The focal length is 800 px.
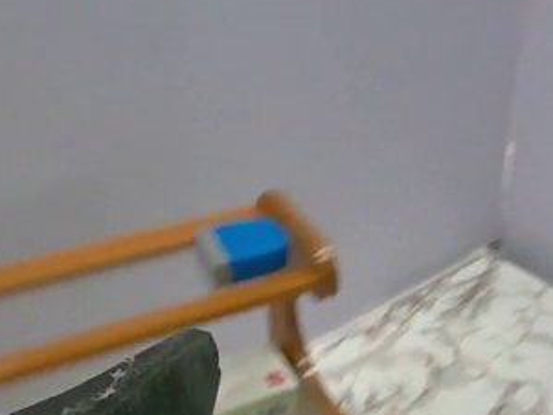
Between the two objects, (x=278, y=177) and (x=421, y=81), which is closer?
(x=278, y=177)

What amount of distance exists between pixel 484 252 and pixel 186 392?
0.941 m

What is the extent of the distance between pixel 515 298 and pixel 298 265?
508 millimetres

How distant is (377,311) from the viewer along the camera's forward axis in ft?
3.103

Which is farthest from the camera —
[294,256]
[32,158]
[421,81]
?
[421,81]

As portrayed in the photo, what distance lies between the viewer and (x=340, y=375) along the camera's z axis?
853mm

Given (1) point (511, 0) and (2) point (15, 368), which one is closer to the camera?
(2) point (15, 368)

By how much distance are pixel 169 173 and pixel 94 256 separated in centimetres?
17.3

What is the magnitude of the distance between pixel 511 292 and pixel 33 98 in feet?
1.939

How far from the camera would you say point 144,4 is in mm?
641

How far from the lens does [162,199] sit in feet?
2.356

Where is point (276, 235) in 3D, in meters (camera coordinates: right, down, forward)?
(0.002, 0.019, 0.529)

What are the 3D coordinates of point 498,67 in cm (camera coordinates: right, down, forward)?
(26.3, -16.9, 92.6)

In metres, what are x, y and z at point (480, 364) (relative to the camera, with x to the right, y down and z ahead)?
(0.222, 0.173, 0.848)

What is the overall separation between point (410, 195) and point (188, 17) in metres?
0.358

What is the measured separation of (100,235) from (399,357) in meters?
0.351

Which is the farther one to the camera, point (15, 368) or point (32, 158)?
point (32, 158)

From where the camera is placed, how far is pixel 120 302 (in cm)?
65.9

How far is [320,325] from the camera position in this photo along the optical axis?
2.976 ft

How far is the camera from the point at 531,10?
0.907 meters

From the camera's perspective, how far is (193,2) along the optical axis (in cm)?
66.5

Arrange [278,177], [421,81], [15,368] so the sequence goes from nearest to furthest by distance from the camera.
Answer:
[15,368]
[278,177]
[421,81]

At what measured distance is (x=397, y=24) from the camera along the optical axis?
2.634 feet
